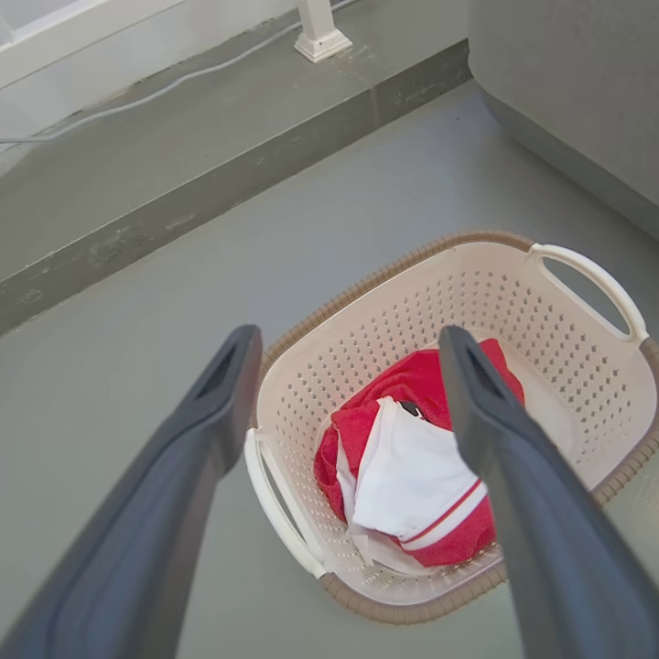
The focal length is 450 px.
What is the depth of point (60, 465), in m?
0.504
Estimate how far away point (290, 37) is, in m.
0.748
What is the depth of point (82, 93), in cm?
77.4
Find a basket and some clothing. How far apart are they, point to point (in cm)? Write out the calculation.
Basket: pixel (476, 282), depth ≈ 42.9 cm
Clothing: pixel (394, 477), depth ≈ 37.8 cm
Difference across the image ≈ 19.0 cm
Depth difference = 42.9 − 37.8 = 5.1 cm
Distance = √(difference across the image² + depth difference²) = √(19.0² + 5.1²) = 19.7 cm
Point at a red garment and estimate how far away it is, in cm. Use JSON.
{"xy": [411, 381], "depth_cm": 45.8}
